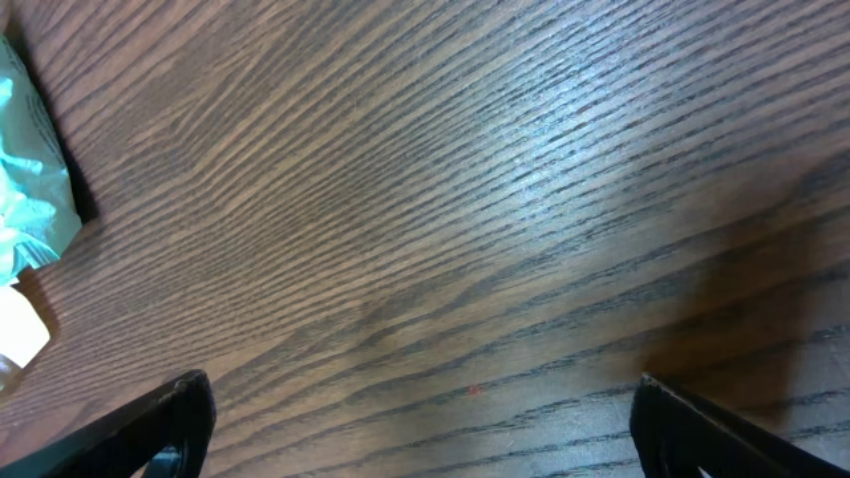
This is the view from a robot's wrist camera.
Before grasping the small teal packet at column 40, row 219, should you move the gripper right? Nope
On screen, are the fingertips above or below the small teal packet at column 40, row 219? In the picture, the fingertips are below the small teal packet at column 40, row 219.
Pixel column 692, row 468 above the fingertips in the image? Nope.
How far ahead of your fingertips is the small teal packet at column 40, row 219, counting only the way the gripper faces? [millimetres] It's 92 mm.
